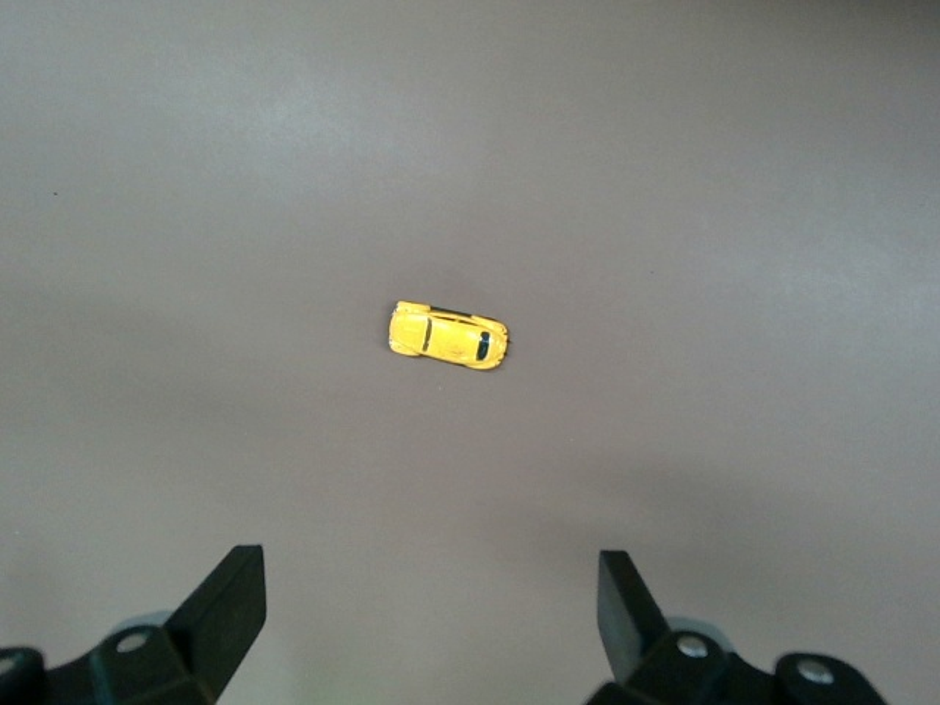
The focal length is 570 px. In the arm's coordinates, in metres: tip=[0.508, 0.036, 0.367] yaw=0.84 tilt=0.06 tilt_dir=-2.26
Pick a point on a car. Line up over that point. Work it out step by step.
Car: at (448, 335)
Where the gripper would land: (482, 371)
Gap right in the image ≈ -0.028 m
Gap up in the image ≈ 0.037 m
Image right, in the arm's axes = (cos(yaw), sin(yaw)) = (cos(0.84), sin(0.84)) = (0.667, 0.745)
Image up, in the arm's axes = (-sin(yaw), cos(yaw)) = (-0.745, 0.667)
Move = gap right × image right + gap up × image up = -0.028 × (0.667, 0.745) + 0.037 × (-0.745, 0.667) = (-0.046, 0.004) m
New position = tip + move = (0.508, 0.036) + (-0.046, 0.004) = (0.462, 0.040) m
Distance to move = √((-0.046)² + 0.004²) = 0.046 m
Already lined up (within 0.02 m)? 0.046 ≥ 0.02, so no
